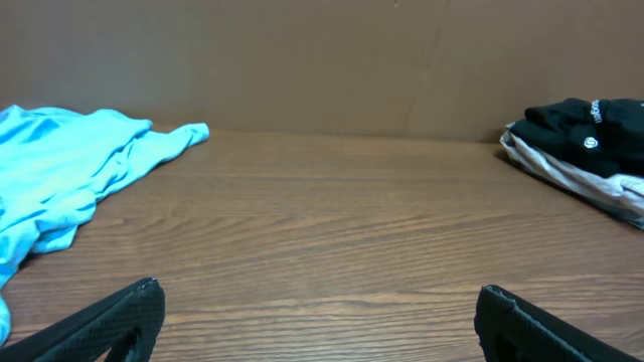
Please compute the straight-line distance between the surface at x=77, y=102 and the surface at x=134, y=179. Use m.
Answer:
0.213 m
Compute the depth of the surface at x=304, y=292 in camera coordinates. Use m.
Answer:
0.306 m
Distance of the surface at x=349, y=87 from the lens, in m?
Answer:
0.593 m
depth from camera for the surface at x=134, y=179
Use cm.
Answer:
40.2 cm
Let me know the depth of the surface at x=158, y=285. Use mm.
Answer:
94 mm
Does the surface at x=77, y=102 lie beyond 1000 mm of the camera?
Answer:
Nope
